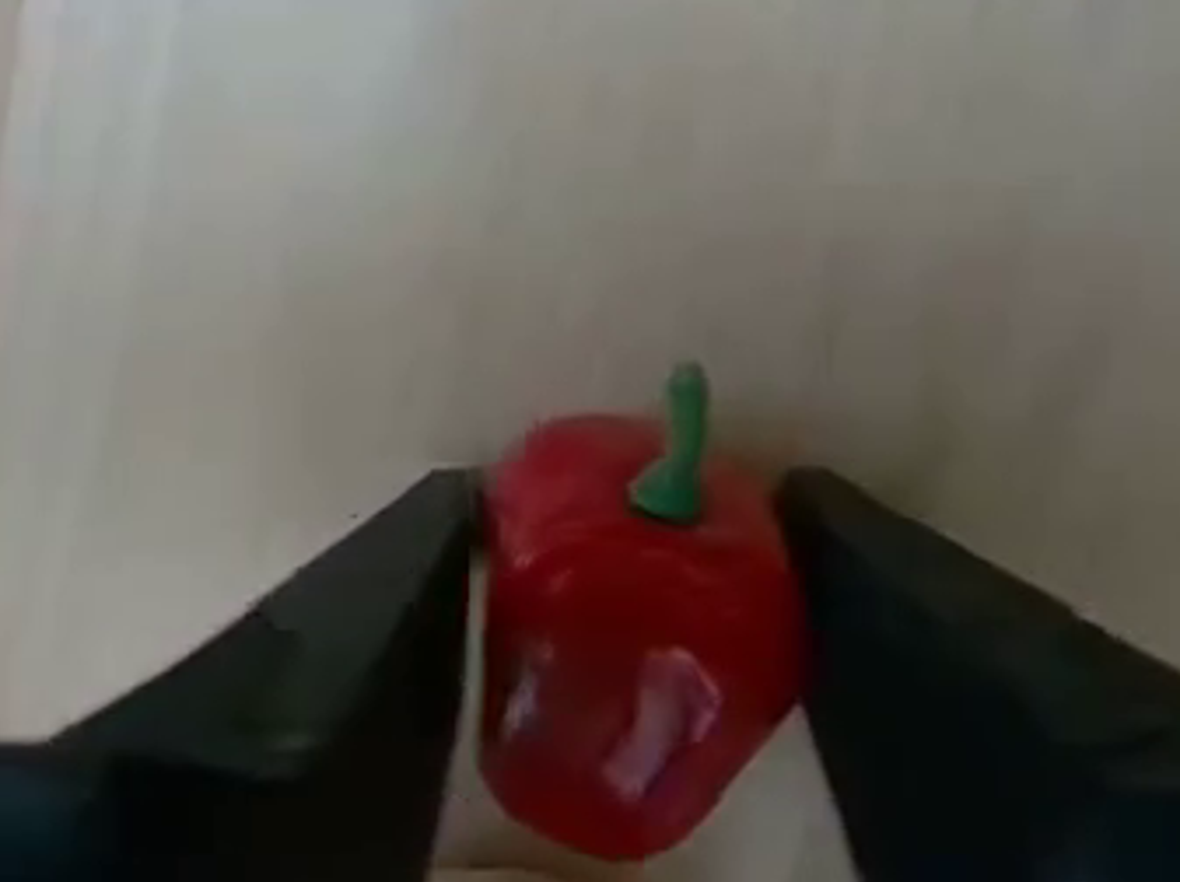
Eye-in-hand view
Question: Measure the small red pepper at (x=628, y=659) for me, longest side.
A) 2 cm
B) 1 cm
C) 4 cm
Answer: C) 4 cm

